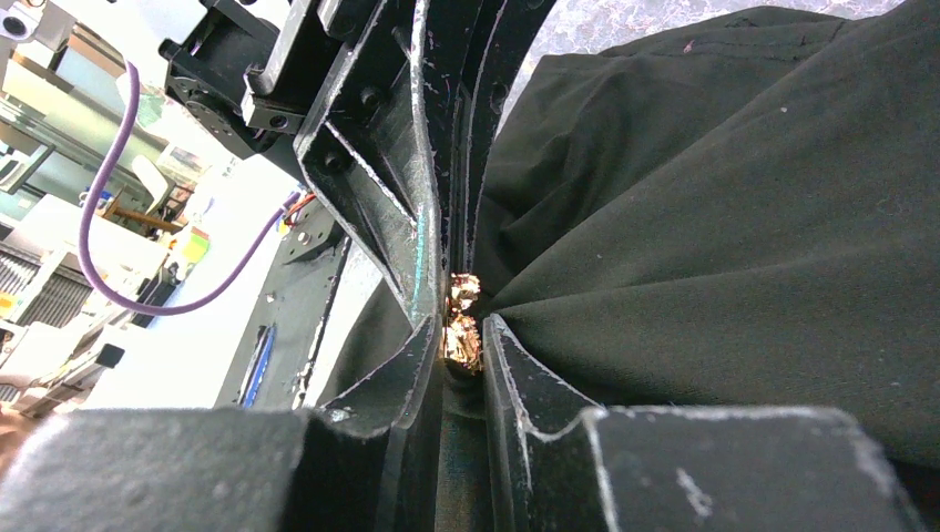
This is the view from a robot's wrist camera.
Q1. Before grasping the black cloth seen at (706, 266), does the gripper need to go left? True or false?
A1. false

